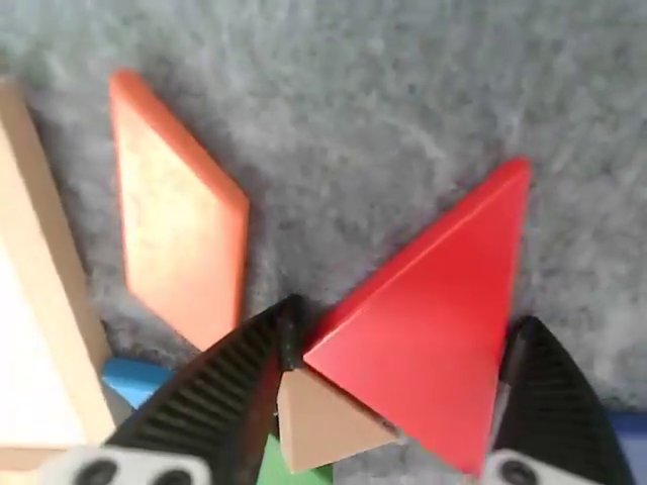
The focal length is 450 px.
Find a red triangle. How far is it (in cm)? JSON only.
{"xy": [411, 344], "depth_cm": 10.9}
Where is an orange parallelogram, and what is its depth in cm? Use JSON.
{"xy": [185, 212], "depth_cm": 9.8}
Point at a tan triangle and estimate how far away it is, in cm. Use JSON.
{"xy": [327, 426], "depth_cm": 12.4}
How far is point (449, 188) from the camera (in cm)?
10.1
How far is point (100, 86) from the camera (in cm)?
9.4
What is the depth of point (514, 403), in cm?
9.0
